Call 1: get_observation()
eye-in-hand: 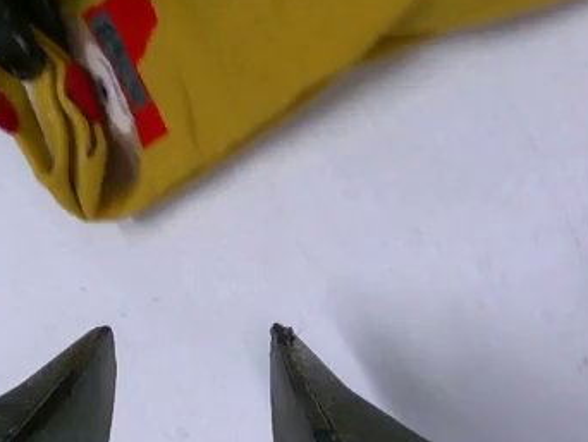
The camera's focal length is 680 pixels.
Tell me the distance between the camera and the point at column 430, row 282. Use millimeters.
180 mm.
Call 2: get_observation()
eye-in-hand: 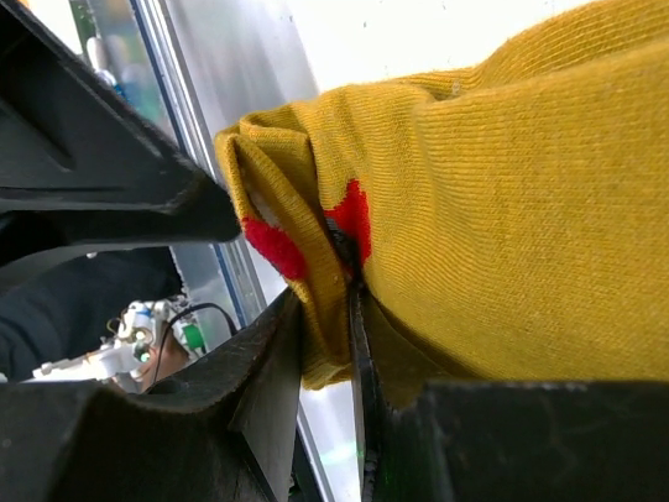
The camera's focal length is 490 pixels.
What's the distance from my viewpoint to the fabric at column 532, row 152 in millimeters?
65 mm.
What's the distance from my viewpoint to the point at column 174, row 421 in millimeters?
47 mm.
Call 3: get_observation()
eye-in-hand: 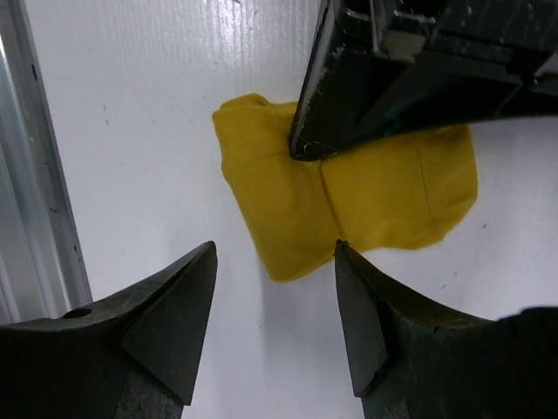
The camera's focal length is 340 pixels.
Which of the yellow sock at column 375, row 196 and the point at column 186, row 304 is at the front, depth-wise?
The point at column 186, row 304.
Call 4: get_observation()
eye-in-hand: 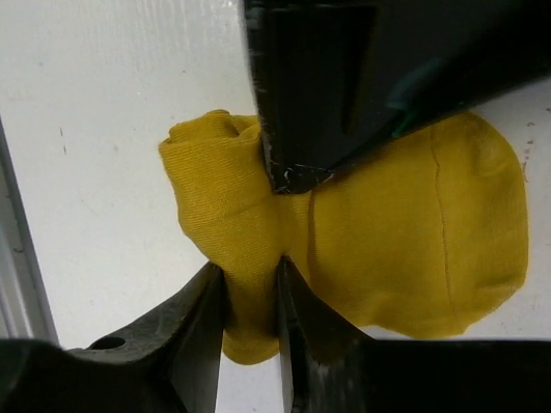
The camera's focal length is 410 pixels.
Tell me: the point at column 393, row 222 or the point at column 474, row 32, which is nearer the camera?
The point at column 474, row 32.
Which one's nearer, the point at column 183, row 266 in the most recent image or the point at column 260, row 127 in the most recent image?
The point at column 260, row 127 in the most recent image.
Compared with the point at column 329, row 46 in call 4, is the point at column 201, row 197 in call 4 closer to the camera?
No.
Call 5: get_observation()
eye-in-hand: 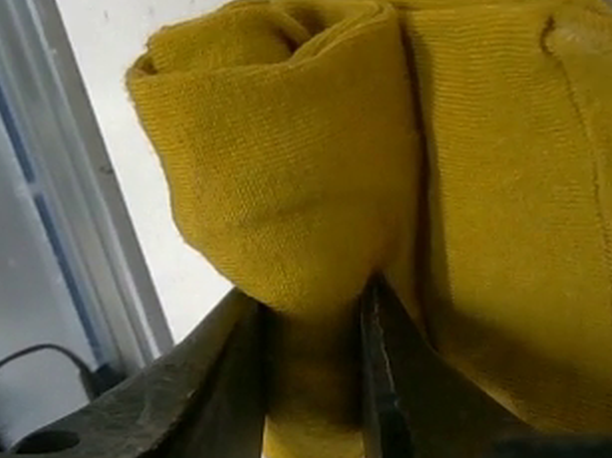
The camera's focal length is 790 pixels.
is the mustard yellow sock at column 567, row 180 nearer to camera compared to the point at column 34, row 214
Yes.
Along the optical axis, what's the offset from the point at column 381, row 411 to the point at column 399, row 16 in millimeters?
31 mm.
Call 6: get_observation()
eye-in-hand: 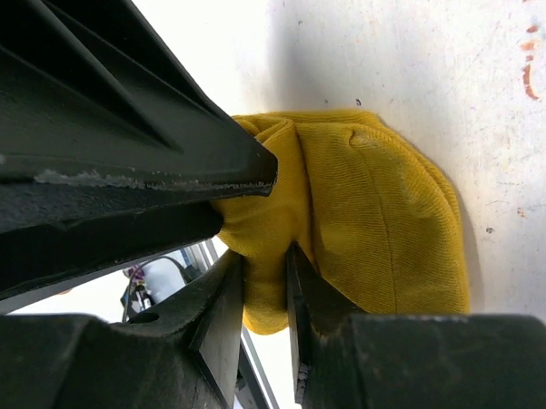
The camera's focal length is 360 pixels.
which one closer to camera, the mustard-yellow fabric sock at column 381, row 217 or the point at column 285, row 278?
The mustard-yellow fabric sock at column 381, row 217.
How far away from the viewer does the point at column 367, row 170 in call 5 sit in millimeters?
124 mm.
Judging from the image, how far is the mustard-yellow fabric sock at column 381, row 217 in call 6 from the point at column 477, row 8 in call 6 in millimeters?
59 mm.
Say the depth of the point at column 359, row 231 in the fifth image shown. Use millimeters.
127 mm.
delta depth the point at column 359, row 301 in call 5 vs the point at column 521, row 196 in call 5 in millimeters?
20 mm.
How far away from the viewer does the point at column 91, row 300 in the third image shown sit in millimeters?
223 mm.
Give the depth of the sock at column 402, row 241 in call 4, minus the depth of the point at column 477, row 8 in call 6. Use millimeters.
71 mm.
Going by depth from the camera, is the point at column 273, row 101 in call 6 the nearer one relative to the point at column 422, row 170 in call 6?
No.
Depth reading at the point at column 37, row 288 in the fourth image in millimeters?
209 mm.
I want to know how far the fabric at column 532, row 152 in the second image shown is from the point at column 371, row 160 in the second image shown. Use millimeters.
45 mm.
